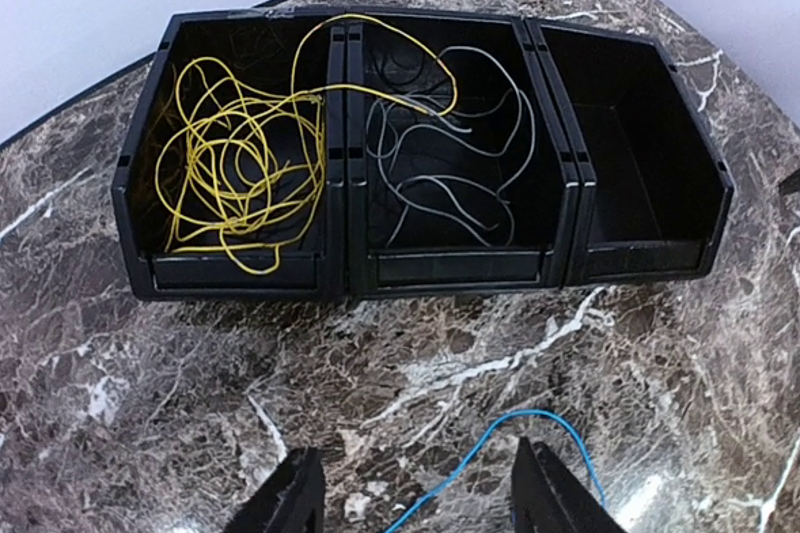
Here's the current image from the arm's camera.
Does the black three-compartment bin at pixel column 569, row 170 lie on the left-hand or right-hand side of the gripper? Right
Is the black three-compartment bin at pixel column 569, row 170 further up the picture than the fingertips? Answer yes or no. Yes
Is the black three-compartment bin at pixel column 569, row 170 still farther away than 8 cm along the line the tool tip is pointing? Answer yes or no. Yes
